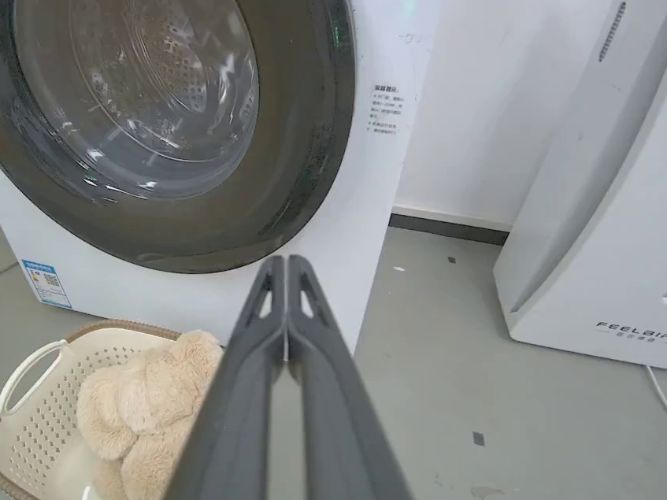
[request] Length of the straight line joining the point at [118, 472] and the point at [72, 209]? I need it in centimetres. No need to be exact.
[reply] roughly 35 cm
[request] Tell me the distance between the camera and the point at [457, 438]. I need it in centimetres. No need to be exact.
[reply] roughly 64 cm
[request] Find the distance between the point at [106, 468] and the camera. I need it in centimetres. No need to be exact.
[reply] roughly 46 cm
[request] the depth at the point at [72, 209]? I need it in centimetres. No need to be exact.
[reply] roughly 48 cm
[request] What's the distance to the point at [118, 472] from the camera position? I need it in centimetres. No need to be exact.
[reply] roughly 46 cm
